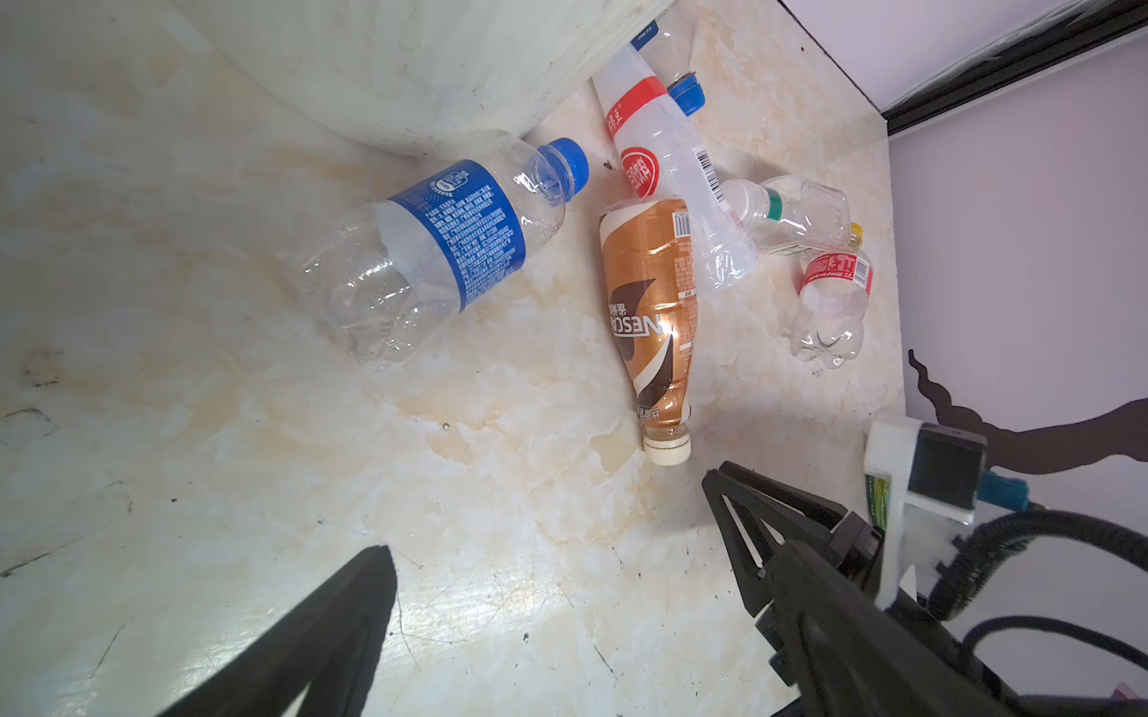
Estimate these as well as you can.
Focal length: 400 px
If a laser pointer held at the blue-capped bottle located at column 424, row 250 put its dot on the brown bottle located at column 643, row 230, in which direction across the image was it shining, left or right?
Right
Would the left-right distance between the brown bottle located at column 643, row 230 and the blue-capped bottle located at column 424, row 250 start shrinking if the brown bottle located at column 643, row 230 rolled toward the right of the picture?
No
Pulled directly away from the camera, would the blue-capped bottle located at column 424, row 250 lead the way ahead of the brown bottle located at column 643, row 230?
No
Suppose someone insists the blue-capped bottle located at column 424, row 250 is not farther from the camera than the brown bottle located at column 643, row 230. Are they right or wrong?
Right
